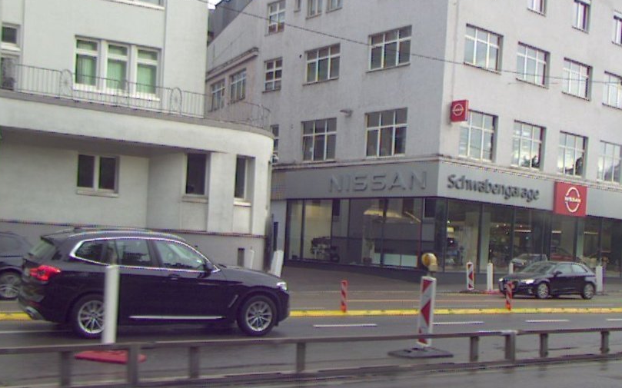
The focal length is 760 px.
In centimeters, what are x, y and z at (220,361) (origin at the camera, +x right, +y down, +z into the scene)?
(-125, 222, 1024)

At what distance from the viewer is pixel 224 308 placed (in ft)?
41.7

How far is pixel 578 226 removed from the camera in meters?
50.3

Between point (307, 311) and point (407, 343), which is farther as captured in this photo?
point (307, 311)

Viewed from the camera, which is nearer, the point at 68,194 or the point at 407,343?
the point at 407,343

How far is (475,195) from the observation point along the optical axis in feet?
123

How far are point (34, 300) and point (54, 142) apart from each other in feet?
53.6

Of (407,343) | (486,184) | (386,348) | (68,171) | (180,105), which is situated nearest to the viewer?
(386,348)

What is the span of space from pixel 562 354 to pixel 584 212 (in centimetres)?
3433

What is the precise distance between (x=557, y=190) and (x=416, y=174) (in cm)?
1029

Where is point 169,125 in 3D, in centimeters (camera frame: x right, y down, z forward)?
(-510, -234, 2727)

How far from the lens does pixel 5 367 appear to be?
345 inches

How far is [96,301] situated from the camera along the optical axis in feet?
37.8

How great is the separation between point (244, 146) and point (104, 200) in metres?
5.71

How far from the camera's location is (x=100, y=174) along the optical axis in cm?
3138

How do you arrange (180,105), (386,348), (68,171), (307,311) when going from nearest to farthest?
(386,348)
(307,311)
(68,171)
(180,105)

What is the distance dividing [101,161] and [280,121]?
15.4m

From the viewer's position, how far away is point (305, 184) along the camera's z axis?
42239 mm

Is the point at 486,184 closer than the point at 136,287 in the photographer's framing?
No

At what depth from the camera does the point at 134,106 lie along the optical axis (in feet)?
87.2

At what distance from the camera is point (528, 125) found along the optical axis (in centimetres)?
4642

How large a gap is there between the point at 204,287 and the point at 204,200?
51.4 feet

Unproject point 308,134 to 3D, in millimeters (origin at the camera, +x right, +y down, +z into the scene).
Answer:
(-197, -3346, 45658)
